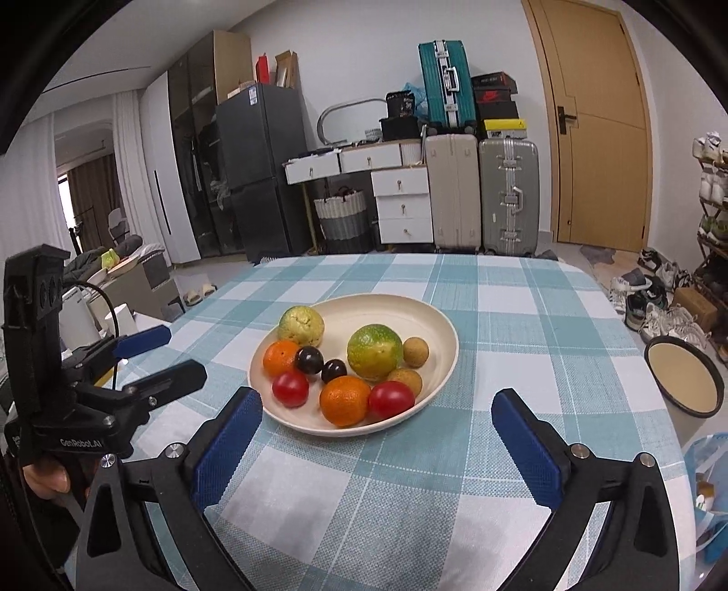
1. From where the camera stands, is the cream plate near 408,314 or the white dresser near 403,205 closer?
cream plate
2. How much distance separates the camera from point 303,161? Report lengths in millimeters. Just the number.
1782
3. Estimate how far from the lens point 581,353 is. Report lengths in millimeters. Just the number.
240
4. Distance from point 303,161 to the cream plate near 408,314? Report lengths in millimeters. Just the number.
1925
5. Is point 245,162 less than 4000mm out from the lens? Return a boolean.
True
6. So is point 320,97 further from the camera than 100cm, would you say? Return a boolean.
True
